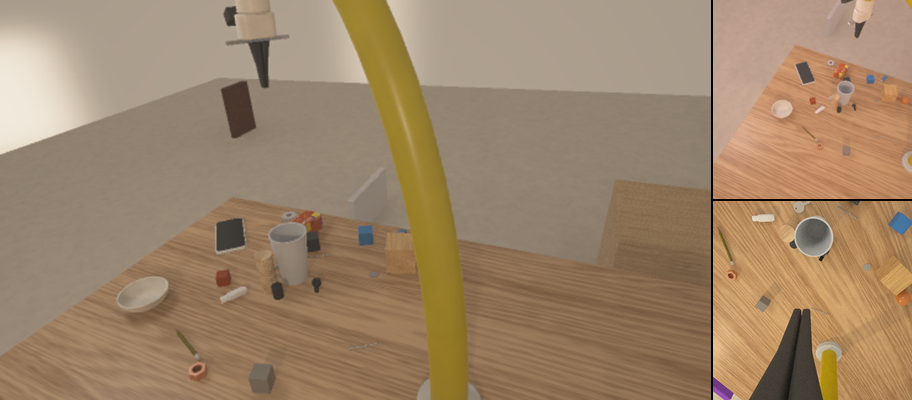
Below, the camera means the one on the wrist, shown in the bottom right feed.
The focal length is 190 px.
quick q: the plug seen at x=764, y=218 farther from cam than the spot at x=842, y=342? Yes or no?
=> no
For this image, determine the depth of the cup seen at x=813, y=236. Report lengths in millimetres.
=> 478 millimetres
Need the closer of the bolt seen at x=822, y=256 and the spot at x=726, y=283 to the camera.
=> the bolt seen at x=822, y=256
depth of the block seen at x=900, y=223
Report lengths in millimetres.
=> 419 millimetres
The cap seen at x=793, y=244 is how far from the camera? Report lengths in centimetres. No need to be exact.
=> 47 centimetres
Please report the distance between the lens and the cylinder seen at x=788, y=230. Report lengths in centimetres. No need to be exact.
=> 40 centimetres
